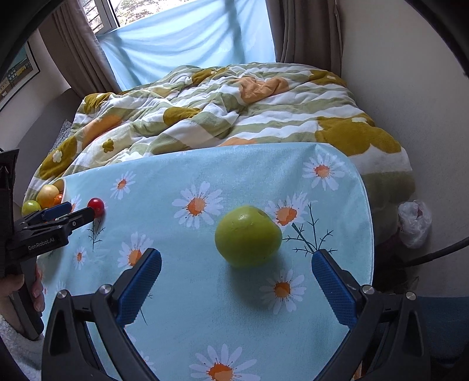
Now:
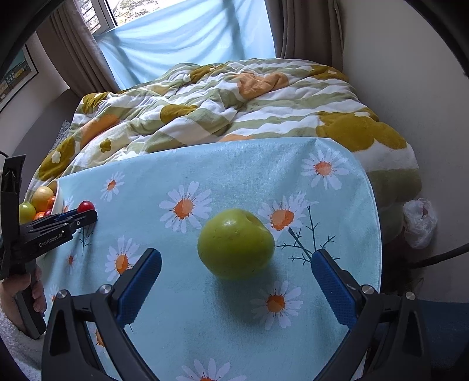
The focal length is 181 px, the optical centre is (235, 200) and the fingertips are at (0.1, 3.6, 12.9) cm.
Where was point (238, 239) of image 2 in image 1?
[252, 231]
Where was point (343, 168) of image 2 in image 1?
[340, 170]
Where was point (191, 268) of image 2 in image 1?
[204, 260]
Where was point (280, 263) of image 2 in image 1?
[285, 253]
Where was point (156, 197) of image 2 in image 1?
[168, 195]
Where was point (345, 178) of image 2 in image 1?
[342, 180]
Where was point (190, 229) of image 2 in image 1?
[203, 225]
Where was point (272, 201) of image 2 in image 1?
[277, 199]
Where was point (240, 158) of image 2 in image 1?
[247, 161]
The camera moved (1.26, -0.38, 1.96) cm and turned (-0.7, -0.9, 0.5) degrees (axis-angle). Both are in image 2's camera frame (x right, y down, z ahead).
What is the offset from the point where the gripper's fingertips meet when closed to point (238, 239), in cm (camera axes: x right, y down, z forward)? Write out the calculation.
Same point in image 1: (252, 231)
Lens distortion: small
Without the rotation = (252, 231) rotated by (0.7, 0.9, -0.5) degrees = (255, 229)
Parallax in x = 255 - 238 = 17 px
Pixels from centre = 255 - 235 = 20 px
Depth = (focal length * move right - pixels from centre * move ahead) / parallax = (181 * 1.26 - 20 * 1.96) / 17 = (228.06 - 39.2) / 17 = 188.86 / 17 = 11.1 cm
Right of the camera = (x - centre x) * depth / focal length = (238 - 235) * 11.1 / 181 = 0.2 cm
Down from the camera = (y - centre y) * depth / focal length = (239 - 200) * 11.1 / 181 = 2.4 cm
Offset = (right, down, depth) - fingertips = (0.2, 2.4, 11.1) - (0.1, 3.6, 12.9) = (0.1, -1.2, -1.8) cm
Would the fingertips close on that exact spot? maybe
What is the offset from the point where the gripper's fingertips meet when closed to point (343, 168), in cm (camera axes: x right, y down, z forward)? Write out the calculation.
Same point in image 1: (340, 170)
Lens distortion: too large to triangulate
Estimated depth ~ 16.0 cm
Right of the camera ~ 11.2 cm
Down from the camera ~ -3.3 cm
Offset = (right, down, depth) - fingertips = (11.2, -3.3, 16.0) - (0.1, 3.6, 12.9) = (11.1, -6.9, 3.1) cm
Would the fingertips close on that exact spot? no
